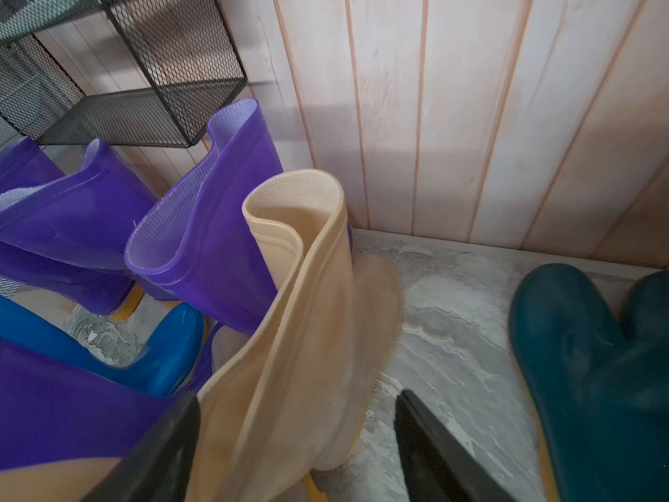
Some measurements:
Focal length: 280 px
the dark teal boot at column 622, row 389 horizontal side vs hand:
right
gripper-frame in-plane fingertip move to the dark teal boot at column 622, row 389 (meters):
right by 0.234, then down by 0.089
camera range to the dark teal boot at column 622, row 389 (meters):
0.203
